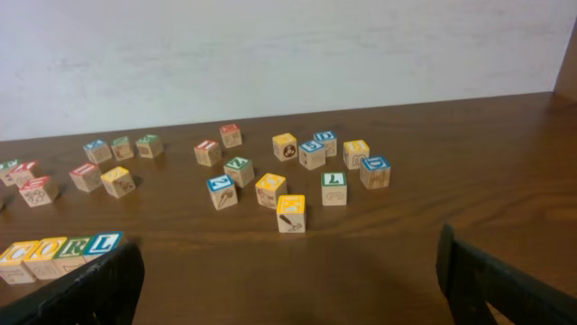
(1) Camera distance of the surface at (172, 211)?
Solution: Roughly 387 mm
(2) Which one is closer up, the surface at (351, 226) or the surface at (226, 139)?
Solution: The surface at (351, 226)
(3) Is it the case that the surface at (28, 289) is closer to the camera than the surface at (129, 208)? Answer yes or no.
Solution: Yes
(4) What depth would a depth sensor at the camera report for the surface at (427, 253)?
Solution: Roughly 291 mm
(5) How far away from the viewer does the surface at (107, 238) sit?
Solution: Roughly 310 mm
